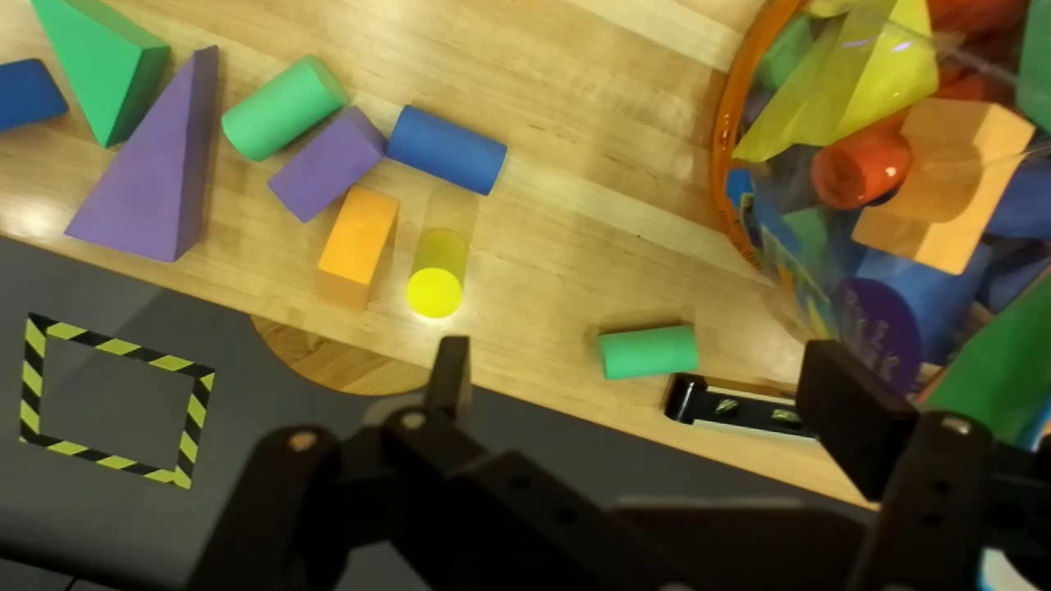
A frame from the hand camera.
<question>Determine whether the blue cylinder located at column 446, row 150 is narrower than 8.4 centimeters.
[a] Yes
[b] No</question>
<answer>[a] Yes</answer>
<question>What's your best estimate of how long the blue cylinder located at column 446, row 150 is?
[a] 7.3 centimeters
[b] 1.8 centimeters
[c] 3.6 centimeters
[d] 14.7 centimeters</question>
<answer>[a] 7.3 centimeters</answer>
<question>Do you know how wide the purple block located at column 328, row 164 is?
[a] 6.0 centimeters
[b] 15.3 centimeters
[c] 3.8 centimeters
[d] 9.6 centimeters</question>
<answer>[c] 3.8 centimeters</answer>
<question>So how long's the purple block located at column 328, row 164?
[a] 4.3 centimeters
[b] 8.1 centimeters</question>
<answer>[b] 8.1 centimeters</answer>
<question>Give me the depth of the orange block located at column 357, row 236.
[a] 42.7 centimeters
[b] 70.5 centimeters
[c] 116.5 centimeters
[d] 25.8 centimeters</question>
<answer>[a] 42.7 centimeters</answer>
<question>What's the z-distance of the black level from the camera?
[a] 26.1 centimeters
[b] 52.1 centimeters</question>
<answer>[b] 52.1 centimeters</answer>
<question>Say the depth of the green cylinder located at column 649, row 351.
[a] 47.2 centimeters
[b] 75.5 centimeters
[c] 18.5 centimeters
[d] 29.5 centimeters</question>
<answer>[a] 47.2 centimeters</answer>
